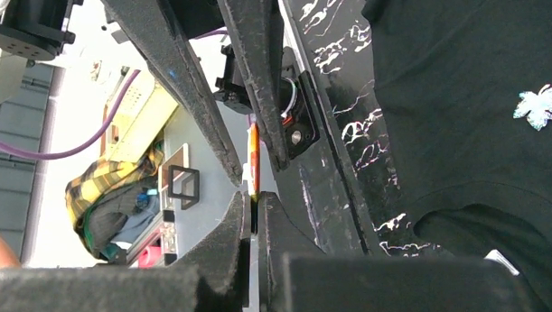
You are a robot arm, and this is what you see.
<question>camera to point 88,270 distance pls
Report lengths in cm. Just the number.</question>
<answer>3.3</answer>
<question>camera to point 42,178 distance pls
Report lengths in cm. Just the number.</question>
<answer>222.0</answer>
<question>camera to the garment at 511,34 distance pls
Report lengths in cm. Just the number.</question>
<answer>36.8</answer>
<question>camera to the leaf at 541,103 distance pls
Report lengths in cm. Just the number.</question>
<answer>33.6</answer>
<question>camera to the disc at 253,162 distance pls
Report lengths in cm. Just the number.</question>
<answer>14.1</answer>
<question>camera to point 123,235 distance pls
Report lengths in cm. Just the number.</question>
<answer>112.8</answer>
